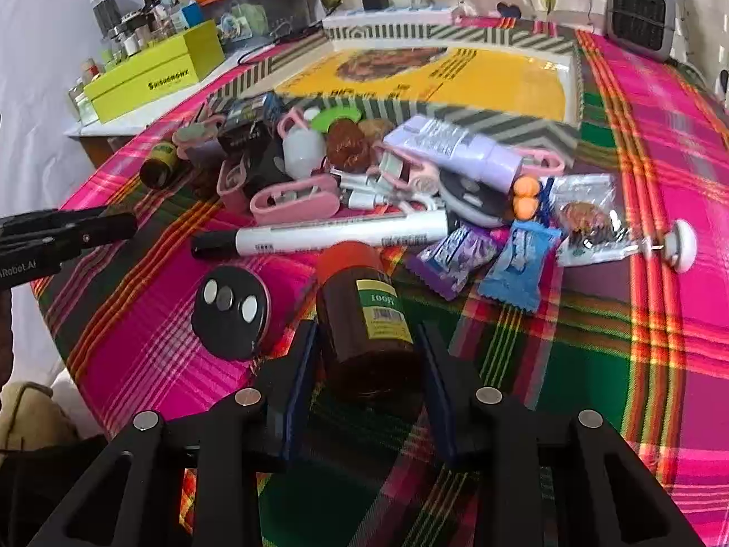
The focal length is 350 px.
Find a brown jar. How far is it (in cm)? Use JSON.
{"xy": [370, 359], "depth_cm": 9.5}
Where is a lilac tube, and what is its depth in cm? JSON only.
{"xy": [451, 147], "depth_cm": 16.0}
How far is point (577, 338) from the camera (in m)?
0.115
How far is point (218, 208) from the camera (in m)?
0.217
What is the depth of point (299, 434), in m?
0.074
